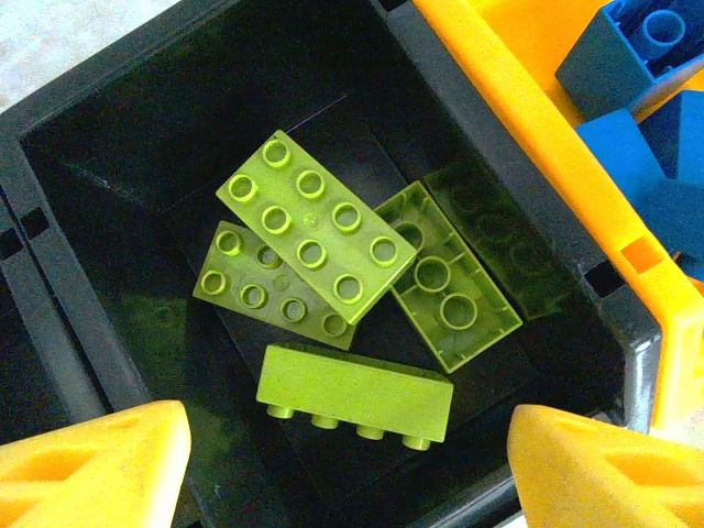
Horizontally in the photo, is the path from the yellow bin at pixel 519,44 to the blue lego at pixel 639,50 to the right or to the left?
Options: left | right
right
The blue lego at pixel 639,50 is where the lime brick at pixel 343,250 has to end up. Which way does it move, left or right?
Options: left | right
right
Using the yellow bin at pixel 519,44 as the anchor, which vertical direction in the image is the lime brick at pixel 343,250? Answer up or down.
Options: down | up
down
From what you can see, is the lime brick at pixel 343,250 narrow enough to fit between fingers opened to 3 inches?
Options: Yes | No
Yes
in the photo, does the blue lego at pixel 639,50 have to go down or up to get to the lime brick at pixel 343,250?
Options: up | down
down
